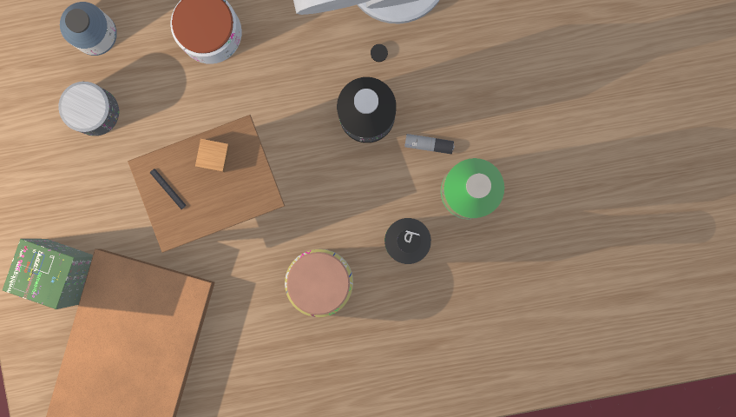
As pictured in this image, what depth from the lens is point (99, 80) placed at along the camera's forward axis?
2967 mm

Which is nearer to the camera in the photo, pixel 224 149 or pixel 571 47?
pixel 224 149

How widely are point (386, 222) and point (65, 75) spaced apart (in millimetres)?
481

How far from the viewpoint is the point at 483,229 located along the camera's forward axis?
296.2 cm

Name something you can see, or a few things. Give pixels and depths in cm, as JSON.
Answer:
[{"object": "battery", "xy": [429, 143], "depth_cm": 294.6}, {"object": "bottle", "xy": [366, 109], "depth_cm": 266.4}]

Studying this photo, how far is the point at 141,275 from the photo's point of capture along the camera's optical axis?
9.515ft

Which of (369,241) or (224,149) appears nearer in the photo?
(224,149)

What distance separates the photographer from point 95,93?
9.333 ft

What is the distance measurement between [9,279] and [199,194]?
0.27 metres

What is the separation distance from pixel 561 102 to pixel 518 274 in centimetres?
24.0

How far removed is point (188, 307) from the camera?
2899mm

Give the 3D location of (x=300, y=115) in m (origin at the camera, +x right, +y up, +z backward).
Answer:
(-0.091, 0.127, -2.965)

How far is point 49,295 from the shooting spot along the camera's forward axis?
8.987 feet

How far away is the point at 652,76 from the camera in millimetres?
2964

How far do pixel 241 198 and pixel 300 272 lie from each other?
4.97 inches

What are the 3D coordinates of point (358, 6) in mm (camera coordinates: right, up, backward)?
(-14, 274, -2967)

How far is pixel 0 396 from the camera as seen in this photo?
149.32 inches
